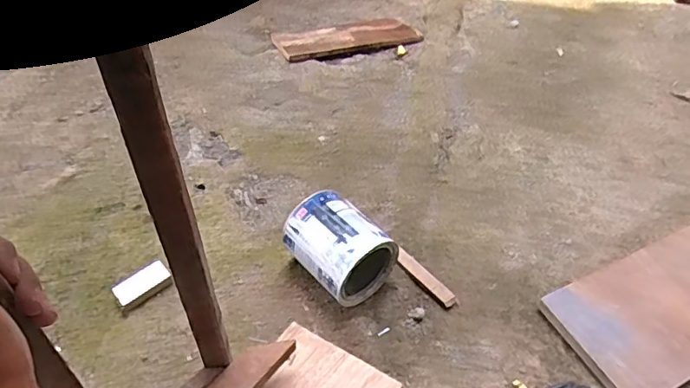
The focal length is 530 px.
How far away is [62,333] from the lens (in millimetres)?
708

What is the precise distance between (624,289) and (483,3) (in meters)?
0.93

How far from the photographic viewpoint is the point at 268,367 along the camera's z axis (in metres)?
0.54

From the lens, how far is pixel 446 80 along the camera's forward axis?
1149 mm

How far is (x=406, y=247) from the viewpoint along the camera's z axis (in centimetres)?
82.2

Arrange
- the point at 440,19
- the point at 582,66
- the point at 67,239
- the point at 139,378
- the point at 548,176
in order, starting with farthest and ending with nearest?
the point at 440,19
the point at 582,66
the point at 548,176
the point at 67,239
the point at 139,378

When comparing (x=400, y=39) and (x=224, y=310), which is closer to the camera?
(x=224, y=310)

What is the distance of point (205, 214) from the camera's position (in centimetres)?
85.3

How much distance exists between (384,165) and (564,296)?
1.233ft

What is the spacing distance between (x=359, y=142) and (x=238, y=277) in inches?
14.16

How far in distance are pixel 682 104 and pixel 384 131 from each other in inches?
25.07

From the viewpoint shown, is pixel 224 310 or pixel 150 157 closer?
pixel 150 157

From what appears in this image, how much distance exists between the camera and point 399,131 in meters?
1.02

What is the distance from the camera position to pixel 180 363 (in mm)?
681

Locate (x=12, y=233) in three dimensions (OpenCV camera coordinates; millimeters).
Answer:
(-510, 61, 809)

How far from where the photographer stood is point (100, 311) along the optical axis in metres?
0.73

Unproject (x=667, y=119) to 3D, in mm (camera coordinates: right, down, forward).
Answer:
(650, -151, 1065)

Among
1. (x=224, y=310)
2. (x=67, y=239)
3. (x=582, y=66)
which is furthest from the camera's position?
(x=582, y=66)

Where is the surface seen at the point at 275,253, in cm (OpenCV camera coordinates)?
(-10.7, 9.1, 80.7)

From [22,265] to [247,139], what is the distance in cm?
71.2

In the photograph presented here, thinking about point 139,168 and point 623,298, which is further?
point 623,298

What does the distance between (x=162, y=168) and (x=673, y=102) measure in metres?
1.12

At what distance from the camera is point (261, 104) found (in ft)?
3.50
